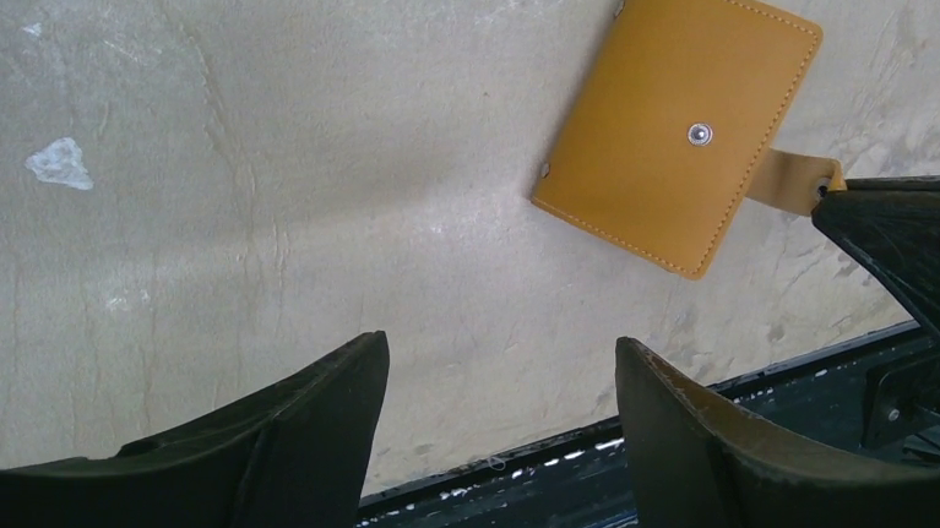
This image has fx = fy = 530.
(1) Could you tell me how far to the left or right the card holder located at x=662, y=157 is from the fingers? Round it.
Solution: Right: 6 cm.
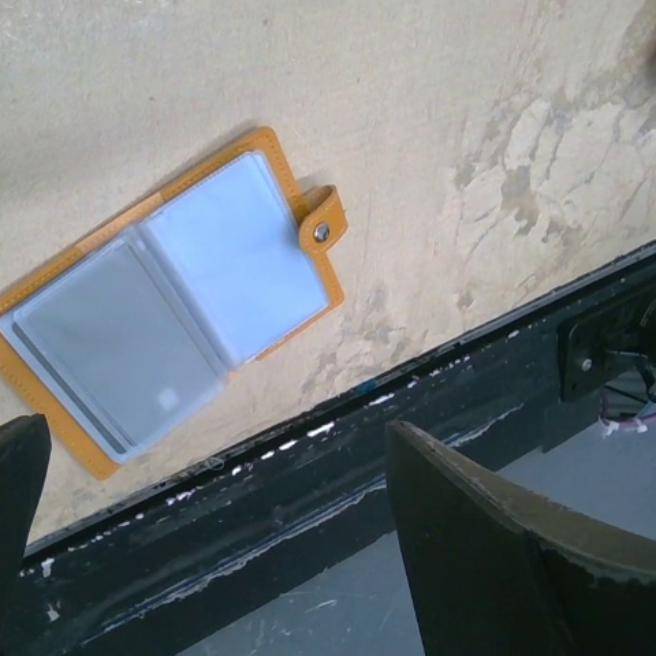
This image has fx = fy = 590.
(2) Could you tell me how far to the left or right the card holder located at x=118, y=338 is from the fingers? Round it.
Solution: Left: 5 cm.
